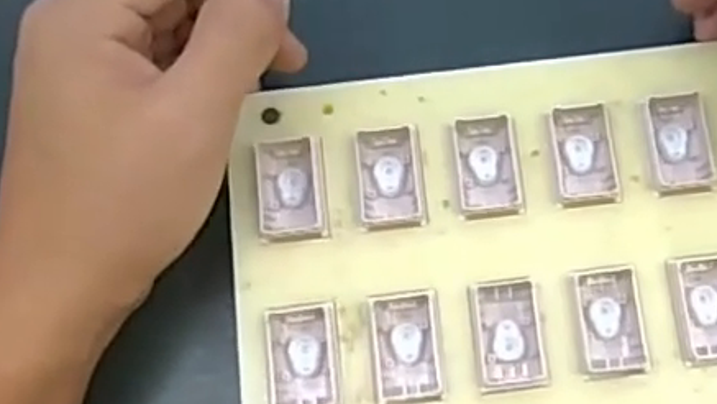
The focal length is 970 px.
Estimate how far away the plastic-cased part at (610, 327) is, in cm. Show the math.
Opposite edges: (604, 267), (619, 374)
Real span ≈ 3.4 cm
Apparent span = √((619 − 604)² + (374 − 267)²) = 108 px
Distance = focal length × real span / apparent span = 970 × 3.4 / 108 = 30.5 cm
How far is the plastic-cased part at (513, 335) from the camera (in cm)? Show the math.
Opposite edges: (501, 280), (516, 389)
Real span ≈ 3.4 cm
Apparent span = √((516 − 501)² + (389 − 280)²) = 110 px
Distance = focal length × real span / apparent span = 970 × 3.4 / 110 = 30.0 cm
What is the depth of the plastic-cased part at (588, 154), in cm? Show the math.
Opposite edges: (577, 106), (591, 203)
Real span ≈ 3.3 cm
Apparent span = √((591 − 577)² + (203 − 106)²) = 98 px
Distance = focal length × real span / apparent span = 970 × 3.3 / 98 = 32.7 cm
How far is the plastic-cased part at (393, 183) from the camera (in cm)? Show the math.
Opposite edges: (385, 128), (393, 226)
Real span ≈ 3.2 cm
Apparent span = √((393 − 385)² + (226 − 128)²) = 98 px
Distance = focal length × real span / apparent span = 970 × 3.2 / 98 = 31.7 cm
